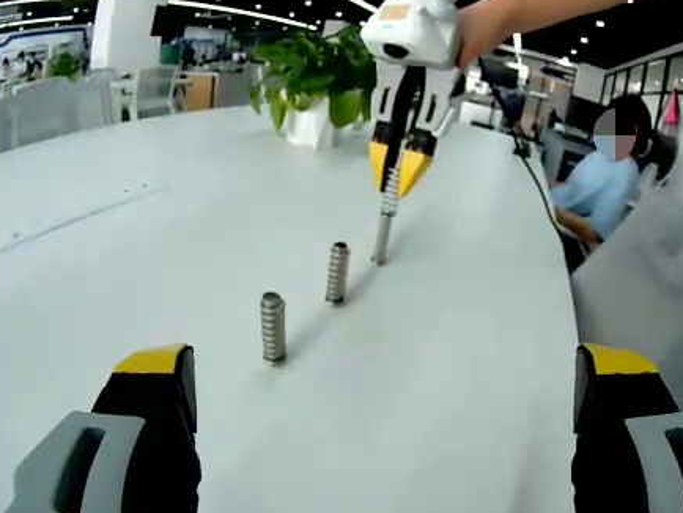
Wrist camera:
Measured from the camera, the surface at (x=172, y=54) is 2.975 m away.
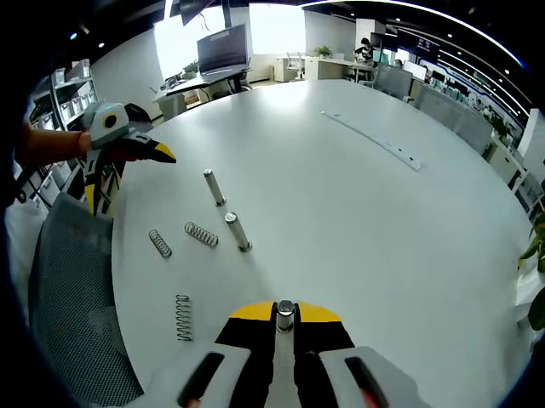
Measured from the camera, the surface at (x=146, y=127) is 0.848 m away.
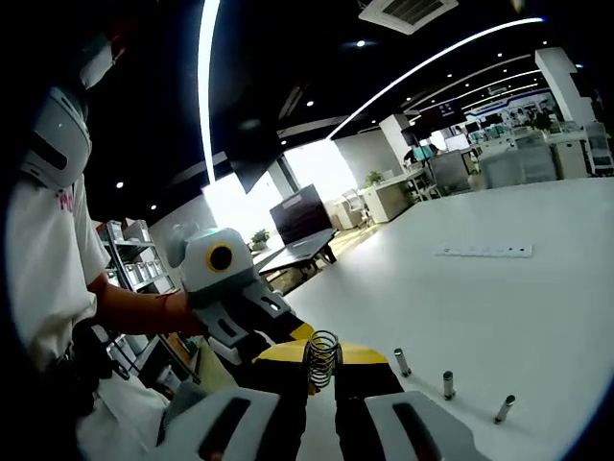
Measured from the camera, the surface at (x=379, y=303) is 0.450 m away.
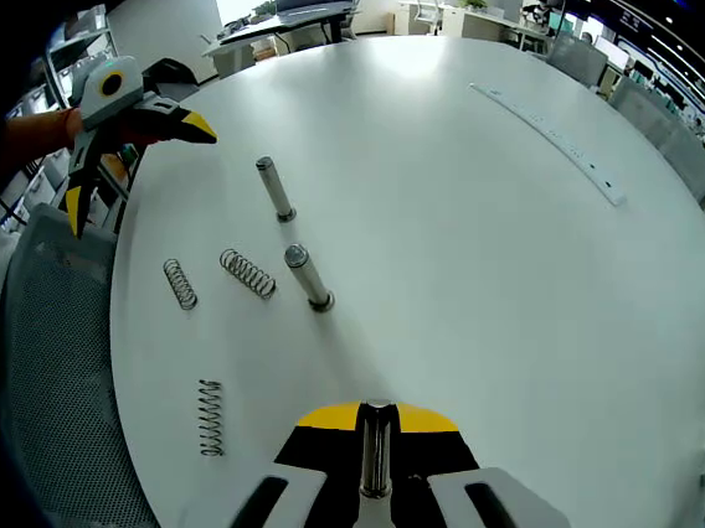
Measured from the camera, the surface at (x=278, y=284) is 0.178 m away.
